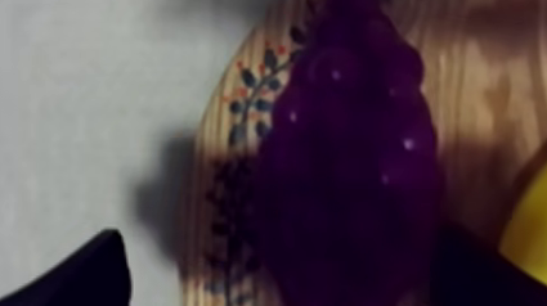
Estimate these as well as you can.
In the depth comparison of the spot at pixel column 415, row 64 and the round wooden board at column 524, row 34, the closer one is the spot at pixel column 415, row 64.
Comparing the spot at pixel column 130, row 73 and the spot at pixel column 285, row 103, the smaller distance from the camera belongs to the spot at pixel column 285, row 103.
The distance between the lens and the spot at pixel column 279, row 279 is 15.8 centimetres.
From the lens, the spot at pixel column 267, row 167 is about 15.7 centimetres away.
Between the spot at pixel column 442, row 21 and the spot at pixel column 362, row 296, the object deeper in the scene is the spot at pixel column 442, row 21.
